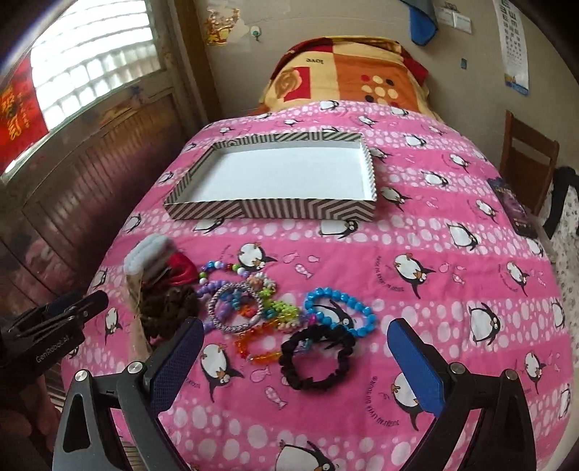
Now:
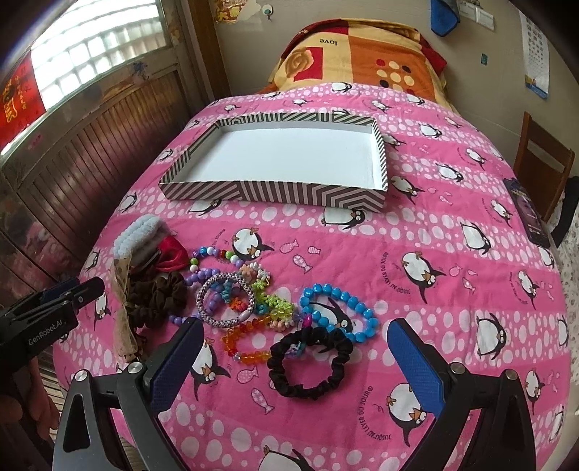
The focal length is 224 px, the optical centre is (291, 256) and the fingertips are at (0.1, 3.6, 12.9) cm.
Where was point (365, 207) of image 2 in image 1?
[357, 217]
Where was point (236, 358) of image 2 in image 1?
[249, 359]
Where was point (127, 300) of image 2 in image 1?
[141, 312]
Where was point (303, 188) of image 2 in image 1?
[300, 203]
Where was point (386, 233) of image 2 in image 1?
[378, 239]
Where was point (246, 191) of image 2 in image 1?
[248, 208]
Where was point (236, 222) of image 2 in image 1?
[239, 238]
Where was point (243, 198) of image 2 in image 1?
[245, 216]
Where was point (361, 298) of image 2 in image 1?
[360, 298]
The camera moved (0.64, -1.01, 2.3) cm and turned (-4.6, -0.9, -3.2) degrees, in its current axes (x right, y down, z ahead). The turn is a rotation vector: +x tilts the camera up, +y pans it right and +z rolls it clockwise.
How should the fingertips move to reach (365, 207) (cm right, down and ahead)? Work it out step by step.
Same point in image 1: (357, 217)
Lens distortion: small
Corrected for the turn = (357, 217) rotated by (4.6, 0.9, 3.2) degrees = (365, 202)
Disparity in y = 202 - 207 = -5 px, too small to triangulate
Estimated depth ≈ 25.0 cm
Right of the camera ≈ 8.7 cm
Down from the camera ≈ -5.8 cm
Offset = (right, down, depth) - fingertips = (8.7, -5.8, 25.0) - (0.1, 3.6, 12.9) = (8.6, -9.4, 12.1) cm
Between the fingers? no
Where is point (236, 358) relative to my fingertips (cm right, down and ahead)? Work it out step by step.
Same point in image 1: (249, 359)
Lens distortion: small
Corrected for the turn = (249, 359) rotated by (4.6, 0.9, 3.2) degrees = (249, 335)
Disparity in y = 335 - 358 = -23 px
Pixels from centre = 335 - 256 = 79 px
Depth = (focal length × move down - pixels from centre × move ahead) / disparity = (224 × (-1.01) - 79 × 2.3) / (-23) = (-226.24 - 181.7) / (-23) = -407.94 / (-23) = 17.7 cm
Right of the camera ≈ -4.8 cm
Down from the camera ≈ 8.9 cm
Offset = (right, down, depth) - fingertips = (-4.8, 8.9, 17.7) - (0.1, 3.6, 12.9) = (-4.9, 5.3, 4.8) cm
Between the fingers? no
